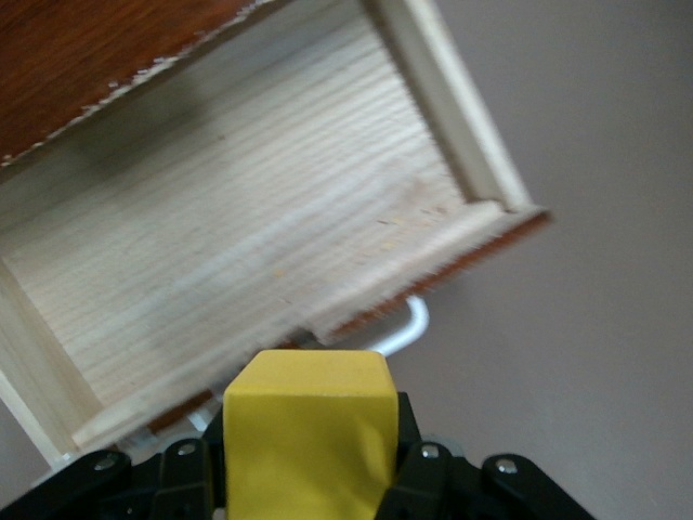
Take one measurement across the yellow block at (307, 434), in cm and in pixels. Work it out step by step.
Actual size ≈ 4.9 cm
Edge pixels: (224, 434), (396, 434)
Size in pixels = 396 − 224 = 172 px
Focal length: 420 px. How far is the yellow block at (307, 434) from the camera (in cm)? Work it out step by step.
Depth = focal length × actual size / size in pixels = 420 × 4.9 / 172 = 12.0 cm
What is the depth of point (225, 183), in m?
0.278
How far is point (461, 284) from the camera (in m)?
0.411
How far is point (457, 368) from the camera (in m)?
0.417
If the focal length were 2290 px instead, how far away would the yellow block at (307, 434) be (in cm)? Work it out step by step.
Depth = focal length × actual size / size in pixels = 2290 × 4.9 / 172 = 65.2 cm
